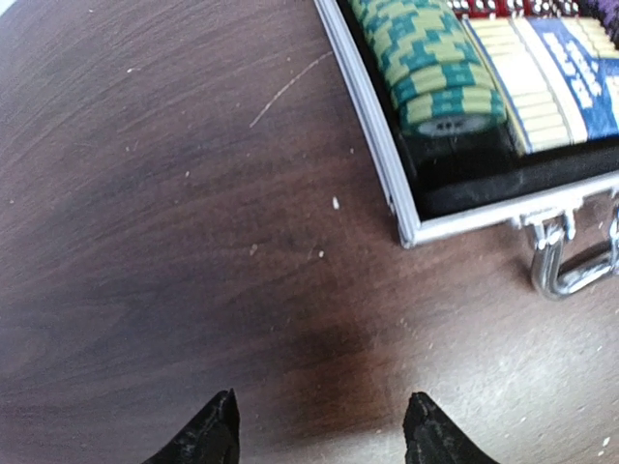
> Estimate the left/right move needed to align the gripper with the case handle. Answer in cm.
right 12.2
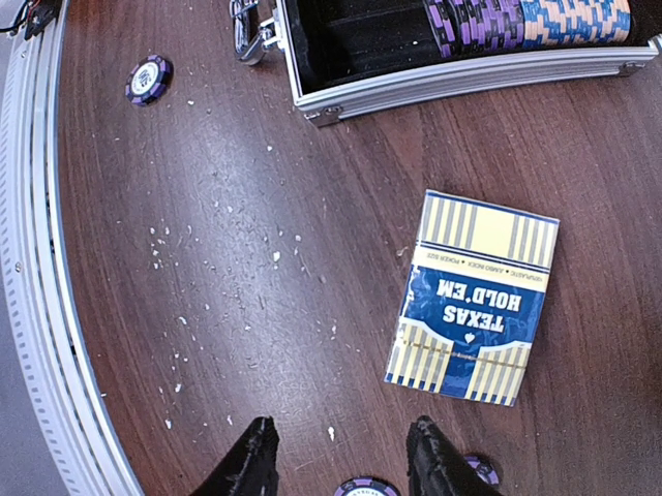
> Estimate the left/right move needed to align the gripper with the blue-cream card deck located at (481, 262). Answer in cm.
right 6.2
